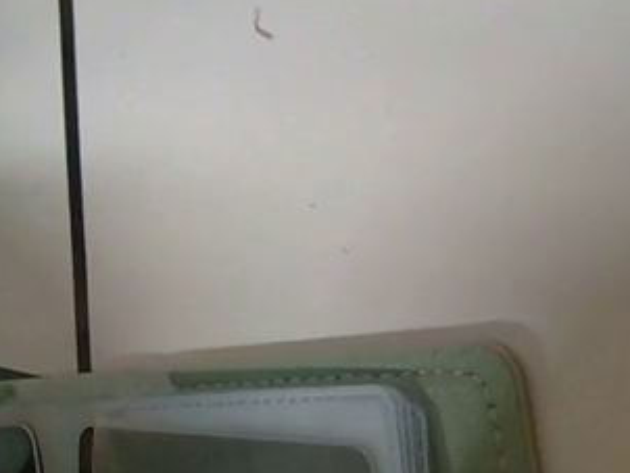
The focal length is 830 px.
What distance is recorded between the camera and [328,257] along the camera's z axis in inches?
4.24

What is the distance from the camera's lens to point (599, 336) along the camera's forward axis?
0.084m

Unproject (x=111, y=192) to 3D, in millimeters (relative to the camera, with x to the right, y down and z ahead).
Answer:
(-31, -7, 137)

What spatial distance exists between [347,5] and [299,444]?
2.24 inches

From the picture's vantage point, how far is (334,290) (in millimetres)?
107

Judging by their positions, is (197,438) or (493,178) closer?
(493,178)

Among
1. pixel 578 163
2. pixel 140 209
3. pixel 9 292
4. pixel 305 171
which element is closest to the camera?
pixel 578 163

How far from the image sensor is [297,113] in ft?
0.360

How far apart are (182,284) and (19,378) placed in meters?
0.050

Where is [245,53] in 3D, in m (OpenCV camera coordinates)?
(-0.009, -0.025, 0.115)

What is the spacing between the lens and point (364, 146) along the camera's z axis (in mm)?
103

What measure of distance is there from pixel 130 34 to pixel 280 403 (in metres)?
0.060

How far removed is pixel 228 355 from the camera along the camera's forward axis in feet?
0.398

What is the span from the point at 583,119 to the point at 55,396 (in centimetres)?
10.4

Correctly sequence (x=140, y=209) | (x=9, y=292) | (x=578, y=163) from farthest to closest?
(x=9, y=292) → (x=140, y=209) → (x=578, y=163)

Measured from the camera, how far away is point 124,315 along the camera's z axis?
0.137m

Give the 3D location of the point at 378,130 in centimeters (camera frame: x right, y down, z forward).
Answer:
(0.8, -1.3, 10.1)

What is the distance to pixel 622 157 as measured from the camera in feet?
0.266

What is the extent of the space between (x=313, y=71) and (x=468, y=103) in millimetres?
23

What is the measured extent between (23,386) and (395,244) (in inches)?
3.40

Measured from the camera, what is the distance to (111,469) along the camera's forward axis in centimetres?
13.8

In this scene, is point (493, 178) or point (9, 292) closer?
point (493, 178)

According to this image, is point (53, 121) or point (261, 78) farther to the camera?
point (53, 121)
